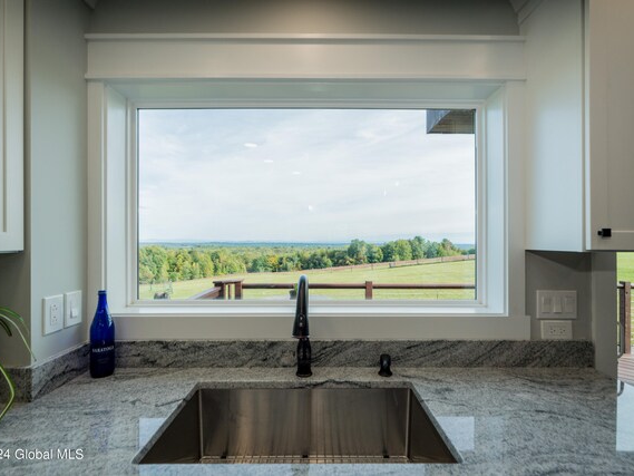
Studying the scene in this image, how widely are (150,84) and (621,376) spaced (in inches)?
127

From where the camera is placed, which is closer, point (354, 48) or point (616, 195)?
point (616, 195)

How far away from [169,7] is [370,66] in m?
0.84

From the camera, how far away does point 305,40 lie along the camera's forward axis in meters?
1.34

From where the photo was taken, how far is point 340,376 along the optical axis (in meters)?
1.25

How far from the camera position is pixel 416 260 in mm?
1558

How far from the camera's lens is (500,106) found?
1370 mm

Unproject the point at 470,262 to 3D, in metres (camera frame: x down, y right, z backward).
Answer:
(0.11, 0.72, -1.54)

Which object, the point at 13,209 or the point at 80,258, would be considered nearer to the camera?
the point at 13,209

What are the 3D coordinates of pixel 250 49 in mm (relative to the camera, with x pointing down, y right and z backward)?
(-748, -264, -1345)

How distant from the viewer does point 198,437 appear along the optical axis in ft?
3.85

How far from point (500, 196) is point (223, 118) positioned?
127cm

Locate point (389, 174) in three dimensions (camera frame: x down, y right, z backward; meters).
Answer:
(-0.29, 0.34, -1.54)

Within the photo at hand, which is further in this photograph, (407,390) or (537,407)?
(407,390)

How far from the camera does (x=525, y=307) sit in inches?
52.7

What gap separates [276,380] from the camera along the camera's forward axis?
1.22 metres

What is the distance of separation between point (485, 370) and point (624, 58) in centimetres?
114

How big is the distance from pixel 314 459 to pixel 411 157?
4.18ft

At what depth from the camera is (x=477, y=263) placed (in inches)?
60.0

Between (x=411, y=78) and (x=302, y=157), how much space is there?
1.85 feet

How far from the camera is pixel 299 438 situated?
1.20 m
